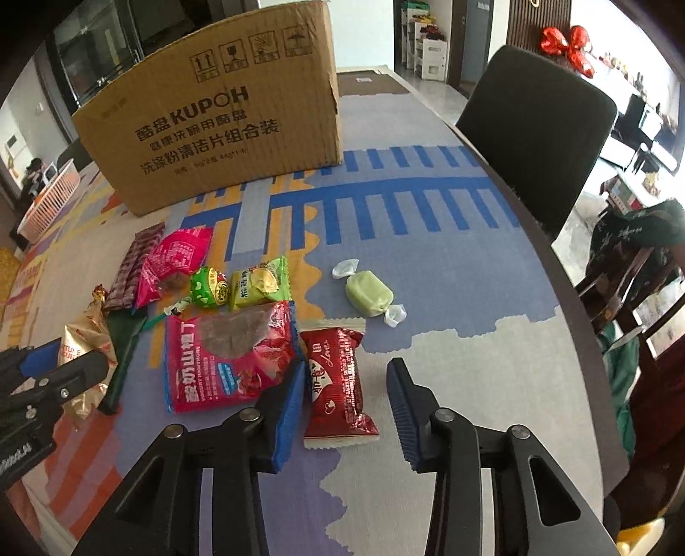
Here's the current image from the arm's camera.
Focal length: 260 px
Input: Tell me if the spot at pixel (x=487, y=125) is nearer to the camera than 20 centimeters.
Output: No.
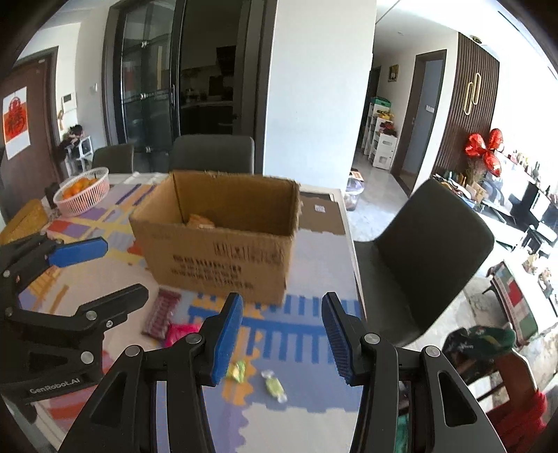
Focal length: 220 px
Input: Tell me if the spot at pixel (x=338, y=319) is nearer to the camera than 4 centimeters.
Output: No.
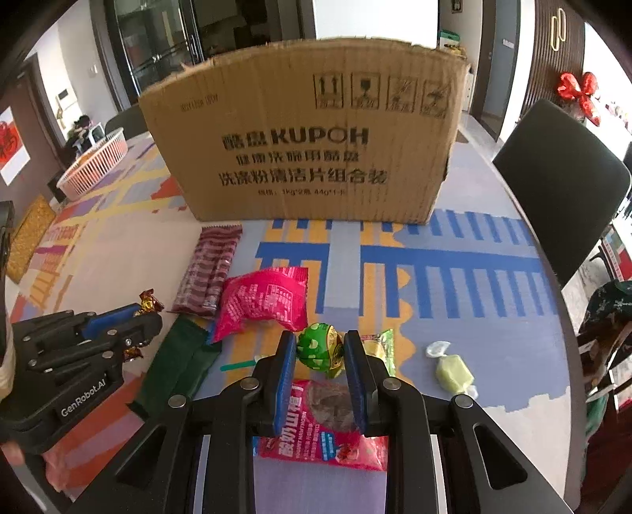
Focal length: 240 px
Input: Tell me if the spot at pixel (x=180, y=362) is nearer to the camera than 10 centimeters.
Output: No.
